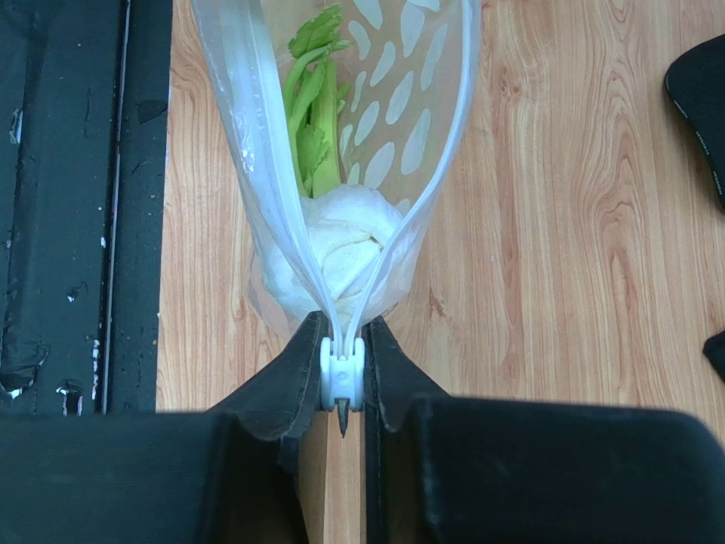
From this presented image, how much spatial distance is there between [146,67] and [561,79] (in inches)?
13.48

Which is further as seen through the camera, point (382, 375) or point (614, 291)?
point (614, 291)

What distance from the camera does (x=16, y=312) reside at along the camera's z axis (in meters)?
0.320

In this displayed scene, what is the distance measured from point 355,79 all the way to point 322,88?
0.015 m

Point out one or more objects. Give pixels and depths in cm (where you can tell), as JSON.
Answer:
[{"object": "pale-green-and-white stalk", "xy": [318, 125], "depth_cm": 17.8}, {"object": "white zipper slider", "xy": [342, 378], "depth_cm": 10.7}, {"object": "zipper strips", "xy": [445, 168]}]

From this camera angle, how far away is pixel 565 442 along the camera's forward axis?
3.3cm

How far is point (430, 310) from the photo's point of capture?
373mm

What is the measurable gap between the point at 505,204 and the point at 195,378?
0.272 metres

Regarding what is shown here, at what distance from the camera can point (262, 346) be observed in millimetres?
348

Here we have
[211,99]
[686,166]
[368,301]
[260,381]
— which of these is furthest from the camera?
[686,166]

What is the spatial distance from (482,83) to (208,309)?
0.284 meters

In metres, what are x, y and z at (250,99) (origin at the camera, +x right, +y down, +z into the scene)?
(-0.030, -0.046, 0.128)

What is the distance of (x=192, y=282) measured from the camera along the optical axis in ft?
1.136

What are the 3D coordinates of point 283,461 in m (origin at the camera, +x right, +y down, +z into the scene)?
(-0.010, 0.023, 0.059)

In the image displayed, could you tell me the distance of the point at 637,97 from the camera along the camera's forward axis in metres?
0.428

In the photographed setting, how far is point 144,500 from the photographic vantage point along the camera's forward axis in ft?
0.100

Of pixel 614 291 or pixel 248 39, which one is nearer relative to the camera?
pixel 248 39

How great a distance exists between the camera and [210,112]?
364 mm
